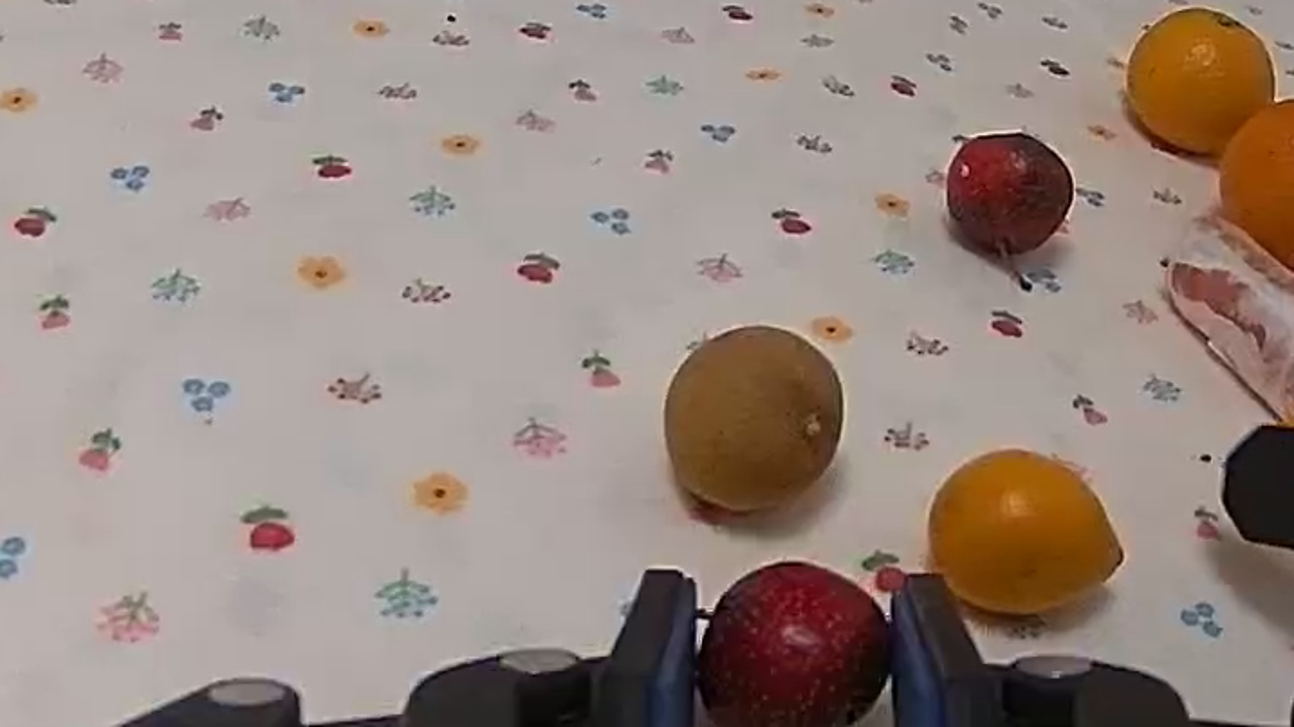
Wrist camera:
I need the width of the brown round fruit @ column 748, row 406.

0.026 m

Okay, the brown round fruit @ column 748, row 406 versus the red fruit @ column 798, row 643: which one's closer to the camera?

the red fruit

